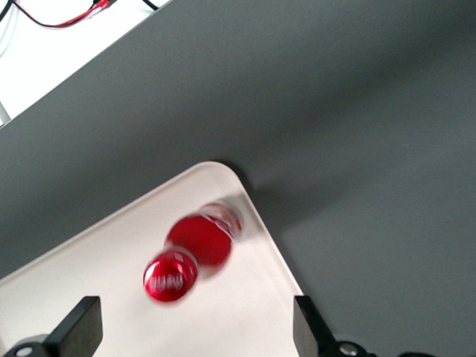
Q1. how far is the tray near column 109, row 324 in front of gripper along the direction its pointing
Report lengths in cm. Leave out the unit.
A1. 20.6

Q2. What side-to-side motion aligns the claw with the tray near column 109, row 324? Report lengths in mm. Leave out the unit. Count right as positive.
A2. -113

